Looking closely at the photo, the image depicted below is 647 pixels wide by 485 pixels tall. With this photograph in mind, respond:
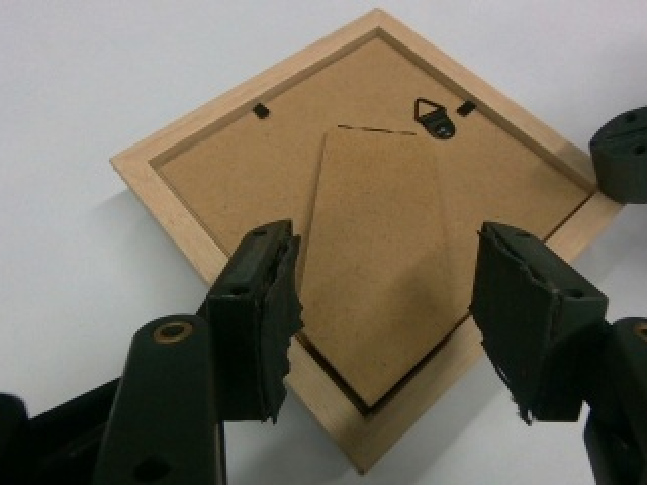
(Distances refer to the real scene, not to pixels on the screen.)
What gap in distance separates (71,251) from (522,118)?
0.17 metres

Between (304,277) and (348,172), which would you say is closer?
(304,277)

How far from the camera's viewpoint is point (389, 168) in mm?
141

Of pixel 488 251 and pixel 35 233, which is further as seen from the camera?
pixel 35 233

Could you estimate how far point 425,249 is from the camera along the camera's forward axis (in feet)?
0.42

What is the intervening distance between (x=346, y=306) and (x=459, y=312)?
0.103ft

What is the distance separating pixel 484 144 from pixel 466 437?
0.10 meters

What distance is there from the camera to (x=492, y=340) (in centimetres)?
8.7

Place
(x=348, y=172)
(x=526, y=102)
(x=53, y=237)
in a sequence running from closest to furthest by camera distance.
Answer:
(x=348, y=172), (x=53, y=237), (x=526, y=102)

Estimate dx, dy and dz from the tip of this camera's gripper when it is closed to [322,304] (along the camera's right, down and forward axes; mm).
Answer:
(-16, 8, 2)

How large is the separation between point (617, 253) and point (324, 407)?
126mm

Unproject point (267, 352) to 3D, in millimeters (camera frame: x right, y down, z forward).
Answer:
(-10, 19, 77)

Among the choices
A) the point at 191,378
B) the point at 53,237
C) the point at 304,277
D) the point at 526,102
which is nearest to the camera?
the point at 191,378

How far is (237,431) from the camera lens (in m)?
0.14

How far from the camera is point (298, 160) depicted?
14.7 cm

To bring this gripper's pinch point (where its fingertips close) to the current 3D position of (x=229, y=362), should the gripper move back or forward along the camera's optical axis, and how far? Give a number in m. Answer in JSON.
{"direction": "back", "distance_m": 0.038}

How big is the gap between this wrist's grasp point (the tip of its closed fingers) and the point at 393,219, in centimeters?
2.4

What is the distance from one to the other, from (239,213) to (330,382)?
0.06 m

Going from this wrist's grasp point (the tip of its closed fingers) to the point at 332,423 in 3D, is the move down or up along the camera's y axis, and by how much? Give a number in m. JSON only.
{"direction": "down", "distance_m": 0.036}

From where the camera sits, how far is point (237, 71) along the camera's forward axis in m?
0.21

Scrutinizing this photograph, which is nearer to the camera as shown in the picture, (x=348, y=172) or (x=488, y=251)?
(x=488, y=251)

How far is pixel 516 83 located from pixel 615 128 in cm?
9.0

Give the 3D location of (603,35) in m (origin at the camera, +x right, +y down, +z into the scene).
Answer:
(0.142, -0.105, 0.213)

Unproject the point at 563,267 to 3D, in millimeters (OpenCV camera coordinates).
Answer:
(42, 4, 75)

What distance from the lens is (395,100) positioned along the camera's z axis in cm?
15.9

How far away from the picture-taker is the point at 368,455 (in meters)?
0.10

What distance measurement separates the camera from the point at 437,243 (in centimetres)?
12.8
